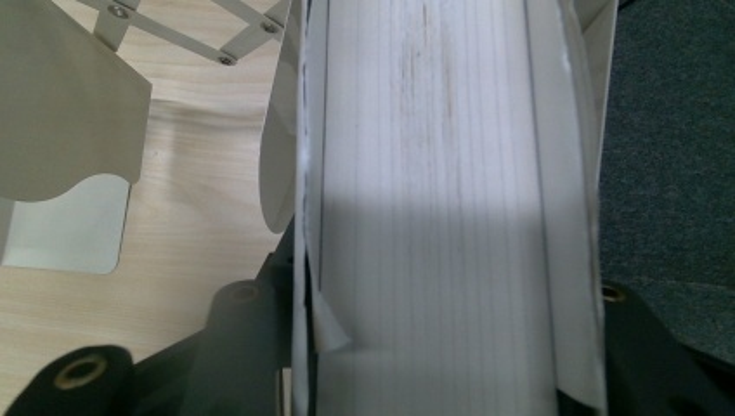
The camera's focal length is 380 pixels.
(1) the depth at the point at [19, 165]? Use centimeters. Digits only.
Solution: 17
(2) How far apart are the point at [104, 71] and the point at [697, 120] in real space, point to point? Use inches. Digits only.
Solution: 48
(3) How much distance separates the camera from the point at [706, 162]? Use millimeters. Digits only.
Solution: 914
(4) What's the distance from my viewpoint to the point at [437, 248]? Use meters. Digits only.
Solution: 0.07
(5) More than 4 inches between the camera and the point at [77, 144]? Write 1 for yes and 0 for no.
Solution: 1
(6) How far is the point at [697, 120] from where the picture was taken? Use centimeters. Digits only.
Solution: 92
